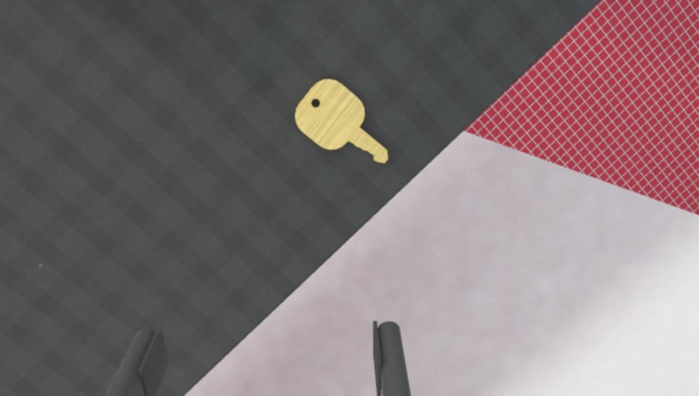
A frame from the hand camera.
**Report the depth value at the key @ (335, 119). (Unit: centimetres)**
23.4 centimetres.

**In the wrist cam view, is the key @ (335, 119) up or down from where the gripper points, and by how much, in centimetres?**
Up 4.3 centimetres.

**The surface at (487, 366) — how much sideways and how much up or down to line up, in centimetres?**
Right 15.7 centimetres and down 23.4 centimetres.

